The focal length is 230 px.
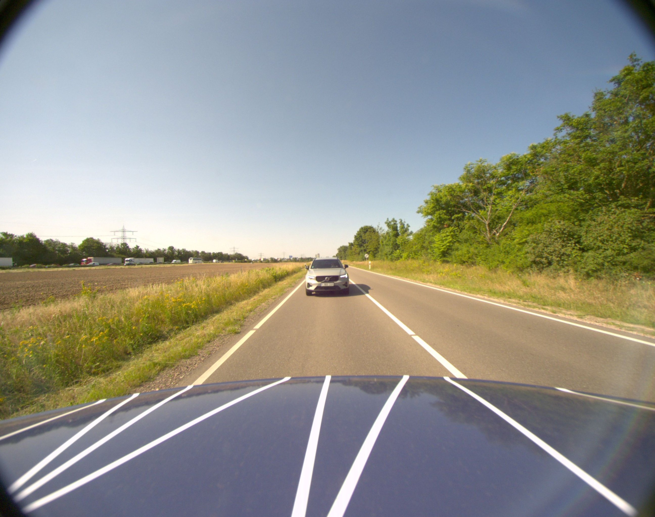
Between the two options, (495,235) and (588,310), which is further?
(495,235)

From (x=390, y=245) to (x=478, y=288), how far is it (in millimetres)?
20418

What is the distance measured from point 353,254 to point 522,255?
196 ft

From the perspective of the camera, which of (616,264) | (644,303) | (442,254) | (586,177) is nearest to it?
(644,303)

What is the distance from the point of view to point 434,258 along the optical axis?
2074 cm

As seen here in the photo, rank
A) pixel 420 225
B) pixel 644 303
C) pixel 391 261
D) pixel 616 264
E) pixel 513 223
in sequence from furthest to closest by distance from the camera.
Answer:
pixel 391 261 → pixel 420 225 → pixel 513 223 → pixel 616 264 → pixel 644 303

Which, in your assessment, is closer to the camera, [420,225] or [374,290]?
[374,290]

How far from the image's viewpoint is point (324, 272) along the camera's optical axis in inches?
388

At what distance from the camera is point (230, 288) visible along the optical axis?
9.95m

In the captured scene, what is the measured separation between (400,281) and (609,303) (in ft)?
29.7

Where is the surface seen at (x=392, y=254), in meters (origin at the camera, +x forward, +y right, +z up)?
(31.86, 8.83, 0.91)

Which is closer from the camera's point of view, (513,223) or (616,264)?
(616,264)

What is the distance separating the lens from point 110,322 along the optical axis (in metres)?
5.58

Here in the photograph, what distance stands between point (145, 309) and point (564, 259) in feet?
47.6

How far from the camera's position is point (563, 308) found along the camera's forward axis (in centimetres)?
667

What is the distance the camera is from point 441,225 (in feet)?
61.2

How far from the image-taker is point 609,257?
24.1 ft

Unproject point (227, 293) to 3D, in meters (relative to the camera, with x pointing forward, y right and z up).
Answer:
(9.72, -4.28, -1.37)

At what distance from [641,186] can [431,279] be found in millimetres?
9096

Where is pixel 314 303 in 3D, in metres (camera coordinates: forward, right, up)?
(8.61, -0.53, -1.60)

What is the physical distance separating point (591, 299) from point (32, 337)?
13499 mm

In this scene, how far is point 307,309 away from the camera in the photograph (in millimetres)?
7728

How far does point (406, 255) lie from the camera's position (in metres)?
27.6
